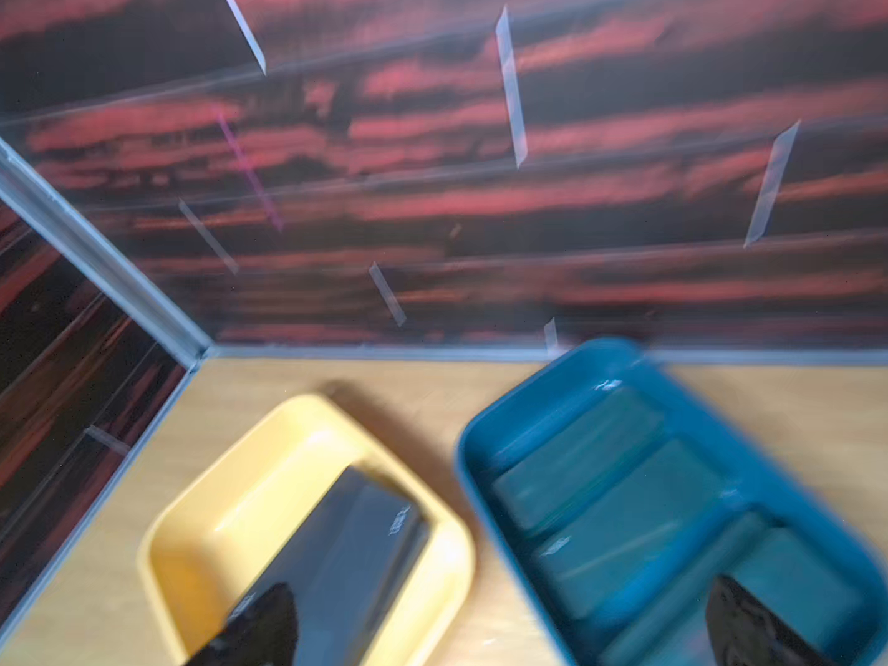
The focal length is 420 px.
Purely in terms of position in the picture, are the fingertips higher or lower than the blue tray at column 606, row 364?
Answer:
lower
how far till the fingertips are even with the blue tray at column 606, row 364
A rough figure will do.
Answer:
~40 centimetres
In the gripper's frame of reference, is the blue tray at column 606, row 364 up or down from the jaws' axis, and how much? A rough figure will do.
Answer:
down: 14 centimetres
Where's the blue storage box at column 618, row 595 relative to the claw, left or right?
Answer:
right
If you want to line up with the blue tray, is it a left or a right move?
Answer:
right
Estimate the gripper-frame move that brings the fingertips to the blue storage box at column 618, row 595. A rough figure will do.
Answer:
right: 11 centimetres, down: 27 centimetres, forward: 20 centimetres
